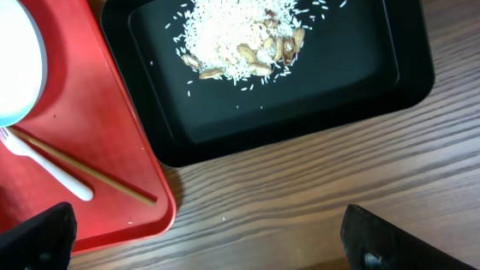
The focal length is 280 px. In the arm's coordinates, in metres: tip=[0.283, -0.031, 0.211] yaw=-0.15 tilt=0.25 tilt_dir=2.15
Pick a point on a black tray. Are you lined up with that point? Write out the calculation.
Black tray: pixel (365, 74)
Spot straight below the gripper: (242, 98)
Offset right in the image ≈ 0.121 m
Offset up in the image ≈ 0.030 m
Image right, in the arm's axes = (cos(yaw), sin(yaw)) = (cos(-0.15), sin(-0.15)) = (0.989, -0.149)
Image up, in the arm's axes = (-sin(yaw), cos(yaw)) = (0.149, 0.989)
Move = offset right × image right + offset up × image up = 0.121 × (0.989, -0.149) + 0.030 × (0.149, 0.989) = (0.124, 0.012) m
New position = tip + move = (0.283, -0.031) + (0.124, 0.012) = (0.407, -0.019) m
Length of the move = √(0.124² + 0.012²) = 0.125 m
Lined up (within 0.02 m)? 0.125 ≥ 0.02, so no
